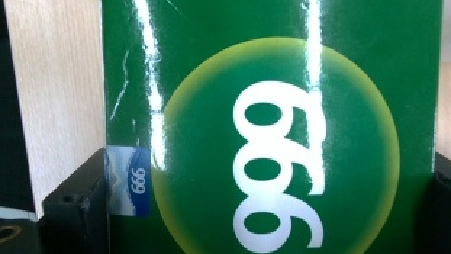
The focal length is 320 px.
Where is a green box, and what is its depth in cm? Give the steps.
Location: (271, 61)
Endpoints: (108, 138), (432, 138)
Size in the image = 432 - 108 = 324 px
True size ~ 6.7 cm
Depth = focal length * true size / size in the image = 320 * 6.7 / 324 = 6.6 cm
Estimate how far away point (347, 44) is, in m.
0.06
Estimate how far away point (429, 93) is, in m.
0.06
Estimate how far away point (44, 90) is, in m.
0.19
